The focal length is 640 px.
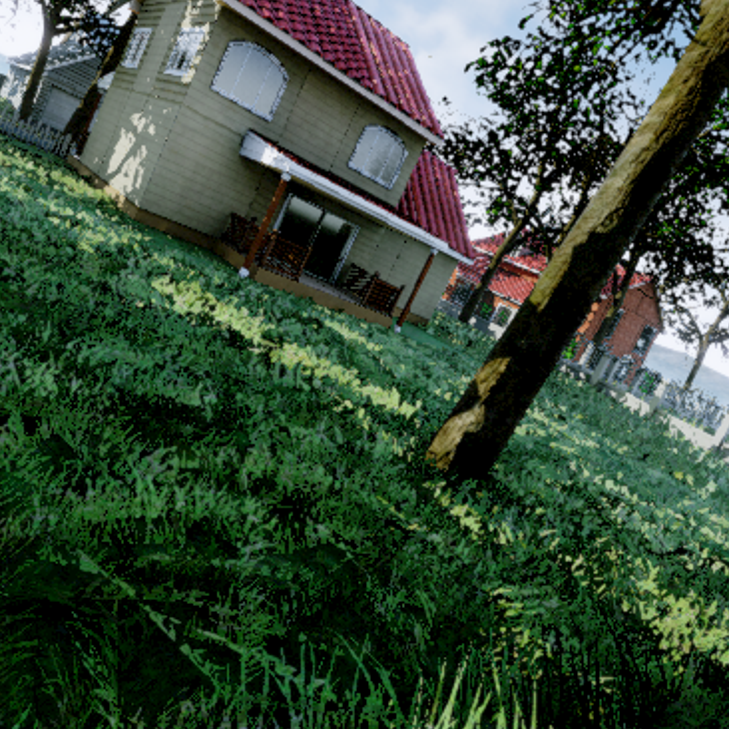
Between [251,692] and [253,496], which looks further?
[253,496]

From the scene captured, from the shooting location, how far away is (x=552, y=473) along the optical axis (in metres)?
10.3

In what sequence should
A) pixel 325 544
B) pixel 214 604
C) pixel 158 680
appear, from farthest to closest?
pixel 325 544 → pixel 214 604 → pixel 158 680

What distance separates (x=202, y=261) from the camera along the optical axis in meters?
15.4

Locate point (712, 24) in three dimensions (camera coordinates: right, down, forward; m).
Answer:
(4.03, -3.96, 7.17)

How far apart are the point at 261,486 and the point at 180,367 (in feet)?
6.96

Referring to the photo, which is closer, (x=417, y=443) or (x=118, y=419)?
(x=118, y=419)

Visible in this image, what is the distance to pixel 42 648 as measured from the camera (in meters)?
2.74

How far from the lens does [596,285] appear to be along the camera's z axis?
7535 millimetres

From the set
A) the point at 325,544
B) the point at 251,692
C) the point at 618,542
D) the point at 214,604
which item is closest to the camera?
the point at 251,692

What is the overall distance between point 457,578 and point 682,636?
2786 mm

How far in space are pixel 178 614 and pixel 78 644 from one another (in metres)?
0.72

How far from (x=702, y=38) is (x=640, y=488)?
8.31 m

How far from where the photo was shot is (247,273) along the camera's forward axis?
1627 cm

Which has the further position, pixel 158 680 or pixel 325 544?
pixel 325 544

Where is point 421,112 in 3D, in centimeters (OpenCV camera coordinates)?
(189, -843, 2065)

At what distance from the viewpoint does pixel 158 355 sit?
267 inches

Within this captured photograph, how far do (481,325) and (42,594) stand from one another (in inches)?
1483

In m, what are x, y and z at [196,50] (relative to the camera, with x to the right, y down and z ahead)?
(-4.54, -8.51, 16.57)

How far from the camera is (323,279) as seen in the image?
21.2 m

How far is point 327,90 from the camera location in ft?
60.7

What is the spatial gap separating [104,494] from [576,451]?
466 inches

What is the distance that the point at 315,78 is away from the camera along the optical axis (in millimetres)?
18151
